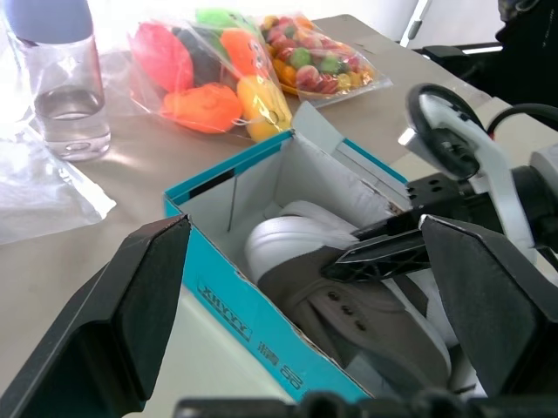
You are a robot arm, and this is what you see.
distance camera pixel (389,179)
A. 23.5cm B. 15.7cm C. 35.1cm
C.
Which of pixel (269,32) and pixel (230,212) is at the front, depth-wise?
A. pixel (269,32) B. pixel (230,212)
B.
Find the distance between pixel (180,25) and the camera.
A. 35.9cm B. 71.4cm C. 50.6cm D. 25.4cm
A.
